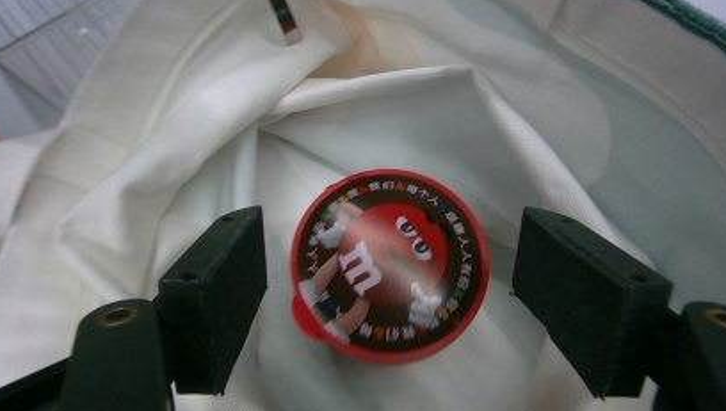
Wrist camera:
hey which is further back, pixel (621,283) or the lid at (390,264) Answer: The lid at (390,264), I'd say.
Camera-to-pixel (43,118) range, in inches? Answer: Pixel (43,118) sits about 9.4 inches away.
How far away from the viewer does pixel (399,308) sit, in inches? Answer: Somewhere near 4.5 inches.
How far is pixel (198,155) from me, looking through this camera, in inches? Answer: Roughly 6.3 inches.
